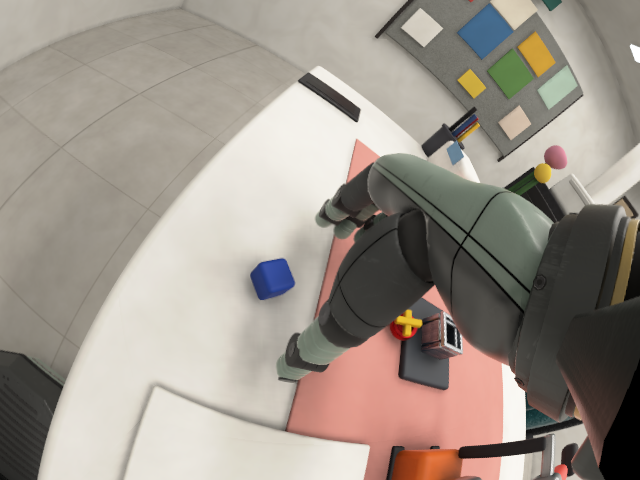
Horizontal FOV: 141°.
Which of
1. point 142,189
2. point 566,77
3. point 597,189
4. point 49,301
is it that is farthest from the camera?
point 566,77

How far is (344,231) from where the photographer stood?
0.803ft

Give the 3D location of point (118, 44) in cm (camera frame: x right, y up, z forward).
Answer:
(-155.0, 150.4, 115.9)

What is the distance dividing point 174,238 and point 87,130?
132.5 centimetres

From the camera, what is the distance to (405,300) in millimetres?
95

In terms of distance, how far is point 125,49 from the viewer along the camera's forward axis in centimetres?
118.1

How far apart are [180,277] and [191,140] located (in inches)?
50.72

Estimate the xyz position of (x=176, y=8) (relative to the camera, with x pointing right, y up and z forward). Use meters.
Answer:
(-1.687, 2.721, 1.854)

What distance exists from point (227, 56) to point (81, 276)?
6.973 ft

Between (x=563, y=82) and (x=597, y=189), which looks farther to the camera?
(x=563, y=82)

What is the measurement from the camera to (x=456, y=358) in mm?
310

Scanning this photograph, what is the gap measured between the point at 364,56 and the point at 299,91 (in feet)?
8.097

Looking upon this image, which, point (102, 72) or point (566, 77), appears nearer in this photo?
point (102, 72)

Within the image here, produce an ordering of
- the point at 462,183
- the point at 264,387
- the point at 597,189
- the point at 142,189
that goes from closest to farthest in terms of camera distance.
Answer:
the point at 462,183, the point at 264,387, the point at 142,189, the point at 597,189

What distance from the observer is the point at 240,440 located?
0.132 meters

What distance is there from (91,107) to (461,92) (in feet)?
10.205

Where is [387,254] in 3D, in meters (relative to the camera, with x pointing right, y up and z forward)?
(0.024, -0.005, 0.091)

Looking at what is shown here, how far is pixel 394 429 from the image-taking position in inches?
7.98

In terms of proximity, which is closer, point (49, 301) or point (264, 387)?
point (264, 387)

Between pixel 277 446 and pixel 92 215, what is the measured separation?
1070 millimetres

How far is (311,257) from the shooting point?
258mm

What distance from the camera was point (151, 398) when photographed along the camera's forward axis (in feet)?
0.387

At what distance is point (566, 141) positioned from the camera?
2093 mm
